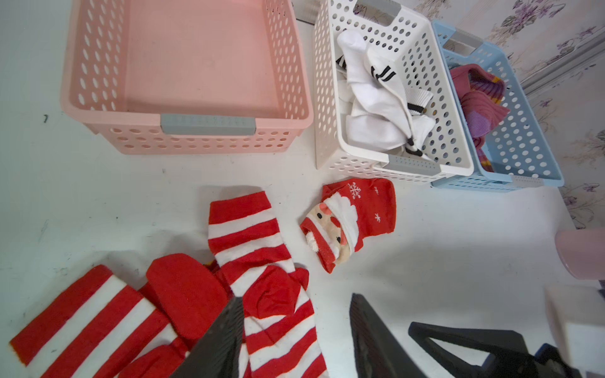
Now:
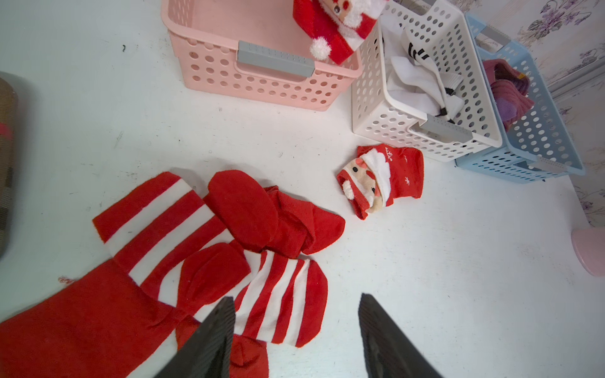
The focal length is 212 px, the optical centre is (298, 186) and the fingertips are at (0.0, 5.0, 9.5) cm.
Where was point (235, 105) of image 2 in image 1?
[181, 163]
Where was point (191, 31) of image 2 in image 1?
[105, 115]
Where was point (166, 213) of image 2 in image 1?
[97, 319]
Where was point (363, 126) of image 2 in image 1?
[326, 165]
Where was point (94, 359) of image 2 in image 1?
out of view
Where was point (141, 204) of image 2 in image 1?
[65, 314]
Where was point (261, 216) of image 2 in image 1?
[206, 306]
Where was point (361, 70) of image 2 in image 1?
[313, 115]
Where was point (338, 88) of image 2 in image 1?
[291, 134]
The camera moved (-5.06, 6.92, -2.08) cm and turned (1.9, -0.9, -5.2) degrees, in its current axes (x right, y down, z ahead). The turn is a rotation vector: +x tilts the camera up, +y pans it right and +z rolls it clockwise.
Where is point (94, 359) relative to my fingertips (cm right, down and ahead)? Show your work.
Match in image 1: out of view, so can't triangulate
Depth by eye: about 16.1 cm
Right of the camera: about -15.5 cm
Down from the camera: about 12.4 cm
From the fingertips = (right, down, depth) - fingertips = (-15.5, 12.4, 16.1) - (0.0, 5.0, 9.5) = (-15.5, 7.4, 6.6) cm
Between the fingers? no
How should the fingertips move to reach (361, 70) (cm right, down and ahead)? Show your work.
Match in image 1: (313, 115)
Lens distortion: small
Without the rotation = (313, 115) rotated by (-1.9, 0.9, 5.2) degrees = (322, 124)
Parallax in y = 124 - 70 = 54 px
Pixels from centre = 124 - 186 = -62 px
Depth = (focal length * move down - pixels from centre * move ahead) / parallax = (212 * 6.92 - (-62) * (-2.08)) / 54 = (1467.04 - 128.96) / 54 = 1338.08 / 54 = 24.8 cm
Right of the camera: about 7.4 cm
Down from the camera: about -12.7 cm
From the fingertips = (right, down, depth) - fingertips = (7.4, -12.7, 24.8) - (0.0, 5.0, 9.5) = (7.4, -17.7, 15.3) cm
Between the fingers? no
